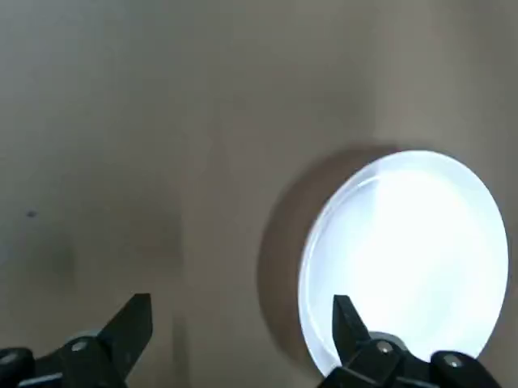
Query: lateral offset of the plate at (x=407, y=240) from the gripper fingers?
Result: Right by 0.119 meters
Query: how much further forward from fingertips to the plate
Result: 0.085 meters
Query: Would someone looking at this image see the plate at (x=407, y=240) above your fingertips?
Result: Yes
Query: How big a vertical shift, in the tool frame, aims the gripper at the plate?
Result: Up by 0.008 meters
